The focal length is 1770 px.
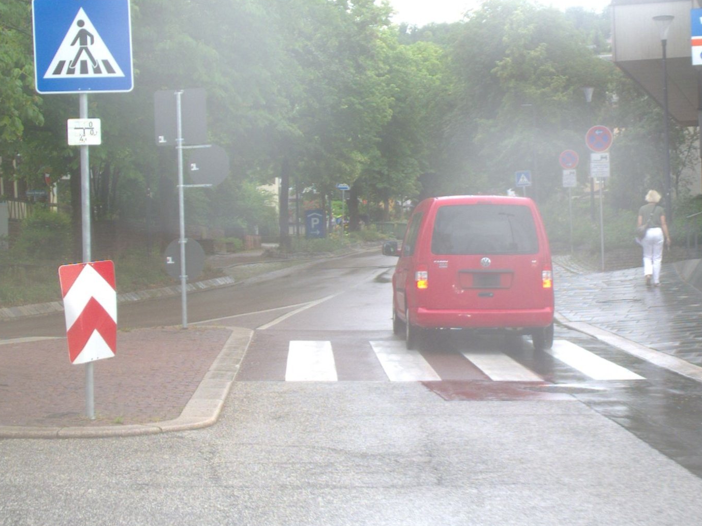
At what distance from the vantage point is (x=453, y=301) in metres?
20.0

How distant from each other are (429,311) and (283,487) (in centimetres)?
997

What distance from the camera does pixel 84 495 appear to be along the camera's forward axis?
10.3 meters

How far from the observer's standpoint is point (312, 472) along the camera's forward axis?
11.2m

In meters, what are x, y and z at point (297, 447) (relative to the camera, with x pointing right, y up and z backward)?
(-0.38, -1.30, -12.53)

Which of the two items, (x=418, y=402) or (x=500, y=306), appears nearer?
(x=418, y=402)

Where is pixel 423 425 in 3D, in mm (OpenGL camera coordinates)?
(553, -1238, -13575)

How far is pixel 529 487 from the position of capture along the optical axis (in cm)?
1051

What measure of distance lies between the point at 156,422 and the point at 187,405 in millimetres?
553

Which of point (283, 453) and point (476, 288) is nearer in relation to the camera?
point (283, 453)

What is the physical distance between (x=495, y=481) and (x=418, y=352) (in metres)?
9.86

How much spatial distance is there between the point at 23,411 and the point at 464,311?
770 cm

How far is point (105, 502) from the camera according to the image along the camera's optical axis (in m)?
9.90

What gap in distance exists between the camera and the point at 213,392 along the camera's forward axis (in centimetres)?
1568

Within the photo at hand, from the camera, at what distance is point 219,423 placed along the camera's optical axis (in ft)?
44.3

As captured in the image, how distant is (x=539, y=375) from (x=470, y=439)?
526cm

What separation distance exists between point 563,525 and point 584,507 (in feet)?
2.15

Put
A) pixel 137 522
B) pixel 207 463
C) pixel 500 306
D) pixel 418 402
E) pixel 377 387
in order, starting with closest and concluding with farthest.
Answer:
1. pixel 137 522
2. pixel 207 463
3. pixel 418 402
4. pixel 377 387
5. pixel 500 306

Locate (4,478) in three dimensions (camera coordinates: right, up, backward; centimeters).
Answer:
(-213, -132, -1092)

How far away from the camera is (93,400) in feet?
49.8

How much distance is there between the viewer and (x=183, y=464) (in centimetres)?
1142

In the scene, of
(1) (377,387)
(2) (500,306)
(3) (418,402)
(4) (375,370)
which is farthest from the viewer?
(2) (500,306)

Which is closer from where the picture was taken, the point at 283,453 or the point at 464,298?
the point at 283,453
